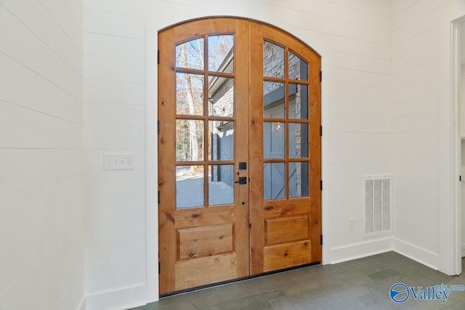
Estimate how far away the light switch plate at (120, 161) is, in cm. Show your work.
Edges: (103, 162), (133, 162)
Actual size ≈ 25.3 cm
Apparent size = 133 - 103 = 30 px
Focal length ≈ 210 px
Distance from the camera = focal length * actual size / apparent size = 210 * 25.3 / 30 = 177.1 cm
